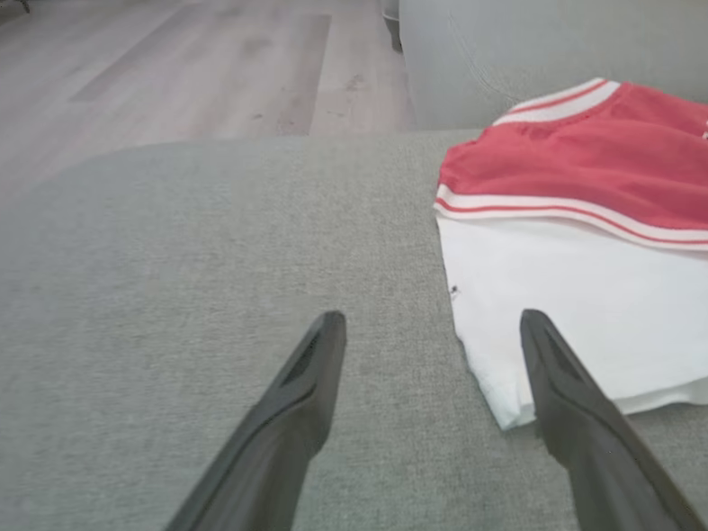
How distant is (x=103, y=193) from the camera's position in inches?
11.71

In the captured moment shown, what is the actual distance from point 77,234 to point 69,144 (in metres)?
1.129

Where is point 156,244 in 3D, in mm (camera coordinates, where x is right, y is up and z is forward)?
(-97, 10, 240)

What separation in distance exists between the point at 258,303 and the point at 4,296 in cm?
12.7

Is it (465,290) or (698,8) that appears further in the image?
(698,8)

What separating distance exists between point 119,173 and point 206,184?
0.246 ft

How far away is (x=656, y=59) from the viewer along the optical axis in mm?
456

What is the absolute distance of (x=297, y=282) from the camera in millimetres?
199

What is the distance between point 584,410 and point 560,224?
0.470 feet

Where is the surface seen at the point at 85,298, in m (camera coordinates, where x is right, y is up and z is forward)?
(-0.118, -0.015, 0.215)

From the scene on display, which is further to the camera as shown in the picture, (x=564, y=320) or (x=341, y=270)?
(x=341, y=270)

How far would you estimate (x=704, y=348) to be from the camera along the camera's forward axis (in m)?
0.130

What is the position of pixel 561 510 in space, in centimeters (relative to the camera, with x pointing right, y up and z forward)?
(5.9, -7.0, 11.3)

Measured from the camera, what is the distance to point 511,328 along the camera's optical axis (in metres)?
0.157

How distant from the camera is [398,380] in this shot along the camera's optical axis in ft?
0.502

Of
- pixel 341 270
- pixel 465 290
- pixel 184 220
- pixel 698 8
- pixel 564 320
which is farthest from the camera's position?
pixel 698 8

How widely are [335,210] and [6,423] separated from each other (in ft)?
0.520

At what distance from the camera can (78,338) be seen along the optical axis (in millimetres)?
194

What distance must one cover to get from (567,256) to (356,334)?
0.321ft

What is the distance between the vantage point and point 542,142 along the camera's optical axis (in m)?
0.230

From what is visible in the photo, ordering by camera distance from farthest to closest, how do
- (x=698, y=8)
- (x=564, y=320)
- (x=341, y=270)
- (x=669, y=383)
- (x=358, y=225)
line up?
(x=698, y=8) → (x=358, y=225) → (x=341, y=270) → (x=564, y=320) → (x=669, y=383)

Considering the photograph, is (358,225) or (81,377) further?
(358,225)

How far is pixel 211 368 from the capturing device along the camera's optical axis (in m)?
0.170
